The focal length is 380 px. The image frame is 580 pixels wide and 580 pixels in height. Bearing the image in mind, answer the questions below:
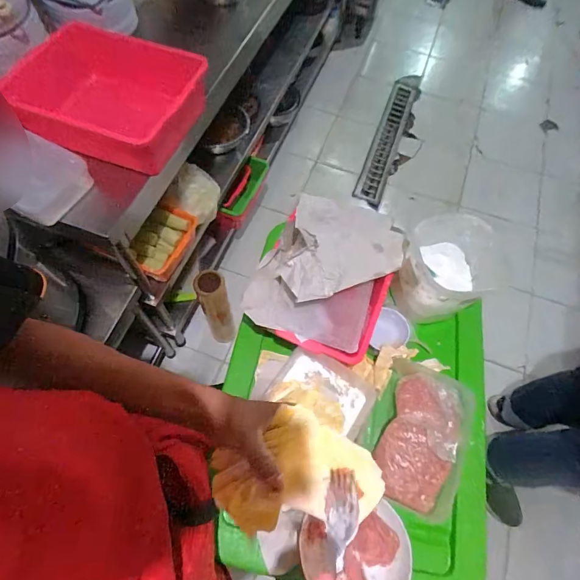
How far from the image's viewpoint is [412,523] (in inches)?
25.94

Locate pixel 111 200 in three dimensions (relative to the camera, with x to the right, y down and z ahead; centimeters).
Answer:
(-49.1, -24.6, 104.2)

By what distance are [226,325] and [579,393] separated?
1314mm

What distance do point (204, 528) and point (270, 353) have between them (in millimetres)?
364

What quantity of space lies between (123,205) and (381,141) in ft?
6.08

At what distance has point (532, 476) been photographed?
1368 mm

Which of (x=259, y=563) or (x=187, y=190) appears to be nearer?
(x=259, y=563)

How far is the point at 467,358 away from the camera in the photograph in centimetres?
77.3

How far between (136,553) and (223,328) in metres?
1.34

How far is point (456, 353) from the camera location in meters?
0.78

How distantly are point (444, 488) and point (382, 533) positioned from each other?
12.8 cm

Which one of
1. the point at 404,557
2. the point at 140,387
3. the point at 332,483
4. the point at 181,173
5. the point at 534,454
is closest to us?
the point at 332,483

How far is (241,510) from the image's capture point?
0.36m

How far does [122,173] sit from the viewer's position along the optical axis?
3.249ft

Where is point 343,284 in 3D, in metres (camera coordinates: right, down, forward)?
(0.099, -0.010, 0.702)

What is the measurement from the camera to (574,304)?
1745 mm

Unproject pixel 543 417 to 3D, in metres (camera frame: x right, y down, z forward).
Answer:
(0.916, 0.461, 1.365)

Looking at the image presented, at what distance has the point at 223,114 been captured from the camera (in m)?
1.19

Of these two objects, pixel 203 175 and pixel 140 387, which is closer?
pixel 140 387

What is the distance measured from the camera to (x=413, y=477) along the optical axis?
2.120 feet

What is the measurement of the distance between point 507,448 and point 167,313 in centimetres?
141.3

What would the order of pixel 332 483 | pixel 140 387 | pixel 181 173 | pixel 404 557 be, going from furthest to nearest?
1. pixel 181 173
2. pixel 404 557
3. pixel 140 387
4. pixel 332 483
